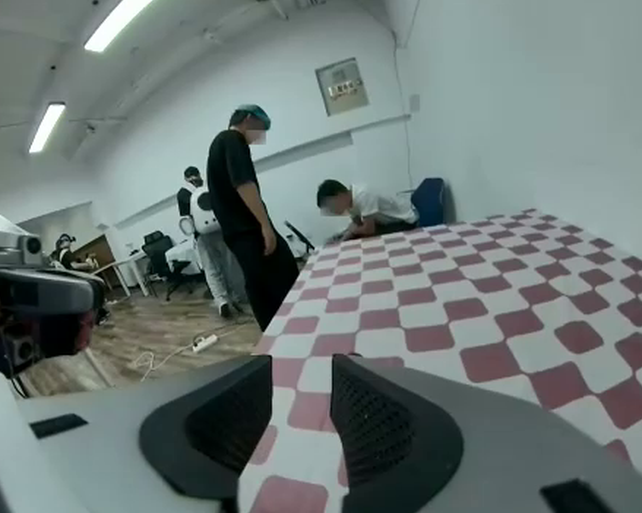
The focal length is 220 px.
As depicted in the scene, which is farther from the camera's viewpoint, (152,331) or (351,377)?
(152,331)

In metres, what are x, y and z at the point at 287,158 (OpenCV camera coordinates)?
(-0.398, -1.190, 2.506)

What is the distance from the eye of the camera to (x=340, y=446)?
23.8 cm

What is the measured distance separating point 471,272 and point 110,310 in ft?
16.522

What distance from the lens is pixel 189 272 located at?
342.5 centimetres

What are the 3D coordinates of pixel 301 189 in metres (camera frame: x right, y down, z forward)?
(-0.229, -0.831, 2.635)

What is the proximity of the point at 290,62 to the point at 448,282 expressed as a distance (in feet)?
9.078

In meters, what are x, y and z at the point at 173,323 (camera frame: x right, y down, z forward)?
(-1.689, 0.800, 2.185)

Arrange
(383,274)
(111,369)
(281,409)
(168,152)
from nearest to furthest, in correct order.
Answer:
(281,409), (383,274), (111,369), (168,152)

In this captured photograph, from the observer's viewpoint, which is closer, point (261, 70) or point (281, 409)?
point (281, 409)

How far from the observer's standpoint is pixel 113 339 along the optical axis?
204.8 cm

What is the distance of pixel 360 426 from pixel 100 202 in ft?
18.780

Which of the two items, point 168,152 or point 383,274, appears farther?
point 168,152

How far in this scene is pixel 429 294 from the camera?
489mm

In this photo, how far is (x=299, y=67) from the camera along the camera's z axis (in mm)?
1987

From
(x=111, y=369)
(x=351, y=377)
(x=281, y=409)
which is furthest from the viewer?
(x=111, y=369)

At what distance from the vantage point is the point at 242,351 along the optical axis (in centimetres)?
157.2

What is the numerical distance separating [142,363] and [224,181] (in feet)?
6.140

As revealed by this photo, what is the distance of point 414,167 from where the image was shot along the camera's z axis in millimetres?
2179

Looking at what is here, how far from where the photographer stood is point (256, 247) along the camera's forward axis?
116.8 cm

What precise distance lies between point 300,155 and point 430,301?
8.005 feet

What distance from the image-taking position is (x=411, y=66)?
161.9 cm

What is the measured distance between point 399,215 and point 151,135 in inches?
143.60
